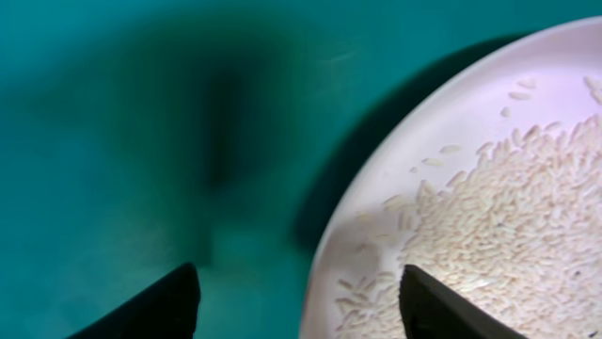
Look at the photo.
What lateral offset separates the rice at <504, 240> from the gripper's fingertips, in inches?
2.9in right.

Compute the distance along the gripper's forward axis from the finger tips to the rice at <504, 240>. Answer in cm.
1.7cm.

